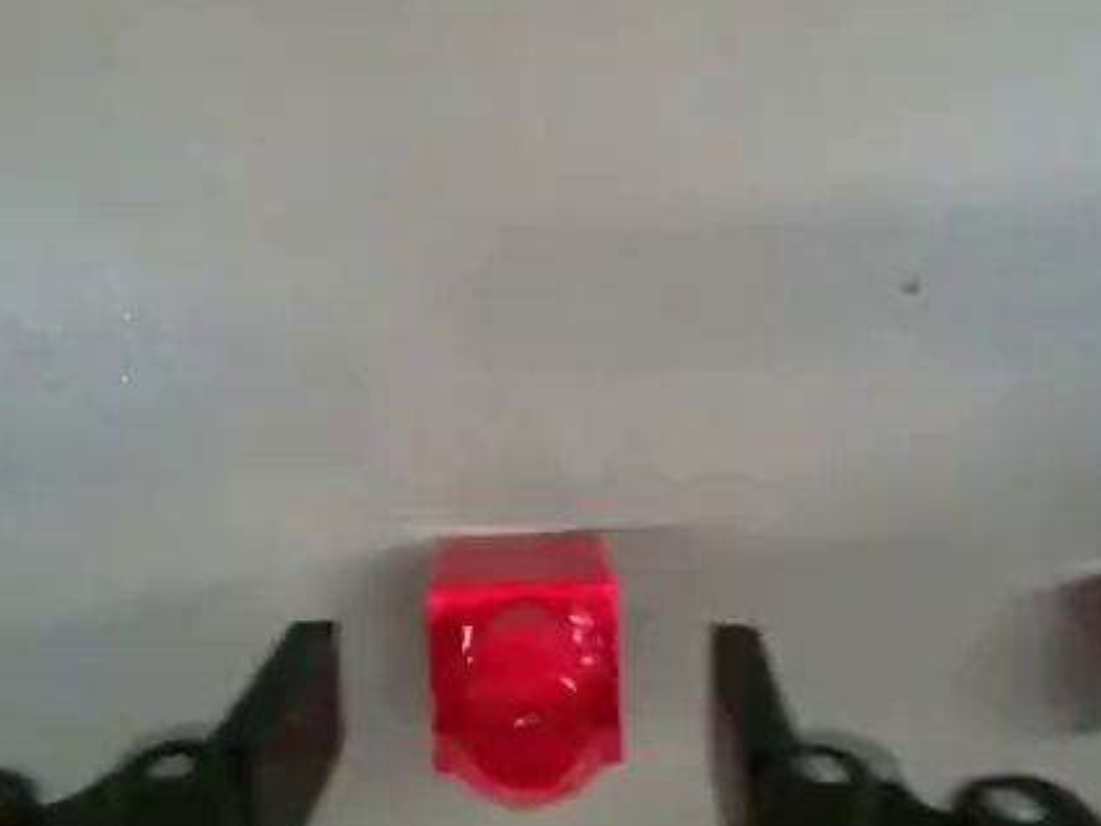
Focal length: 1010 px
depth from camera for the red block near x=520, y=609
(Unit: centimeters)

16.8 cm.

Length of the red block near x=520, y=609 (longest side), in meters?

0.048 m.

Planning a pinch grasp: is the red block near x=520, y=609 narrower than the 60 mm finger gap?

Yep.

